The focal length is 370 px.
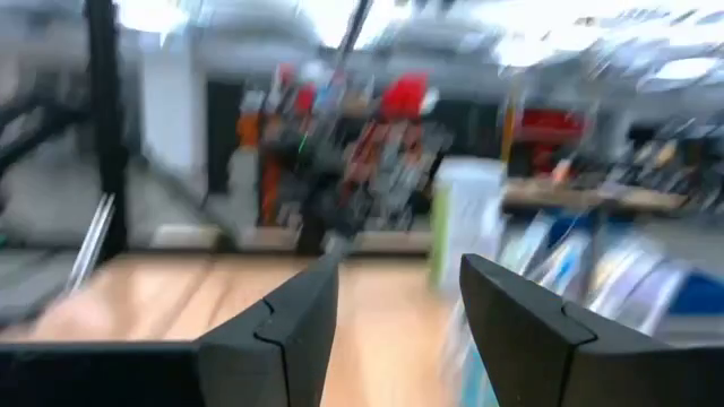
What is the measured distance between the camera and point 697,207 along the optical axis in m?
4.68

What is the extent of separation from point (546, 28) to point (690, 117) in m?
2.19

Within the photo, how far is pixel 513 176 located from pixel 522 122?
1.92 m

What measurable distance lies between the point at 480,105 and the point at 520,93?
1.714 ft

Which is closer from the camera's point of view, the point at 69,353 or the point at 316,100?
the point at 69,353

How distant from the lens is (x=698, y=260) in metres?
3.43

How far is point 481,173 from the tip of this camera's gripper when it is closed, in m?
0.50

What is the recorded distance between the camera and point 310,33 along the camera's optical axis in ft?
14.42

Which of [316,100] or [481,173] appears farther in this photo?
[316,100]

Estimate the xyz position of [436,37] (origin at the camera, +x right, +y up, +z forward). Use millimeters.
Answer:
(884, 2030, 4424)

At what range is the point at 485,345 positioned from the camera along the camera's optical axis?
8.9 cm

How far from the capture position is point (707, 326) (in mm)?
2313

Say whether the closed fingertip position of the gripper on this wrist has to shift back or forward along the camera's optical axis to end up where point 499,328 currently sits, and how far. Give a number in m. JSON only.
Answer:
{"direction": "back", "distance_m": 0.027}

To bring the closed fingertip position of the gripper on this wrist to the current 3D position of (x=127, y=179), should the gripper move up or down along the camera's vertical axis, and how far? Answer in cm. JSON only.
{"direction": "up", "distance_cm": 6.6}

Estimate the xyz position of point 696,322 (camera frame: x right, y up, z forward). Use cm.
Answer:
(215.9, -76.1, 235.6)

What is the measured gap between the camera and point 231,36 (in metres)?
4.40

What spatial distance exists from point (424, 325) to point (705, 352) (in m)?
0.49

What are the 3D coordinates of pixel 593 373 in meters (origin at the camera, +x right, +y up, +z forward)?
(0.034, -0.025, 0.054)

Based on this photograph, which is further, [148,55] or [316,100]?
[148,55]

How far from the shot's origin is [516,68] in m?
4.51

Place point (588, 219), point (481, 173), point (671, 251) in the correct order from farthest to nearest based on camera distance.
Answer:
1. point (671, 251)
2. point (588, 219)
3. point (481, 173)

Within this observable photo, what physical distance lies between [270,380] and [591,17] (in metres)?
5.68

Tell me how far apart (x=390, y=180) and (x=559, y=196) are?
1102 mm

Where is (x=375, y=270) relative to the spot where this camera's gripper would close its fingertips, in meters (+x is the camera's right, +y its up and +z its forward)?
(0.011, -0.102, 0.568)

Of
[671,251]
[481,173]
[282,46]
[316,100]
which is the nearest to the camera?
[481,173]

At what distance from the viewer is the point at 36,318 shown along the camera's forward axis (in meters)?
0.45

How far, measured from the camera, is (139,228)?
738mm
